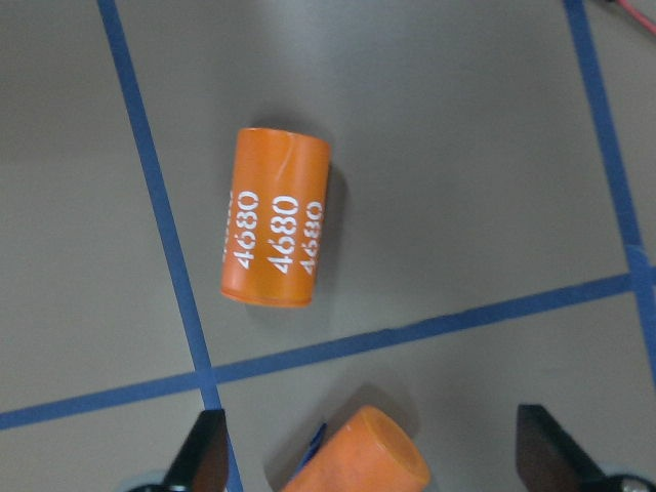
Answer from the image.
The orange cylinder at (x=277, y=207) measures 4.5 centimetres across.
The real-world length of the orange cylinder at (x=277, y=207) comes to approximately 8.1 centimetres.
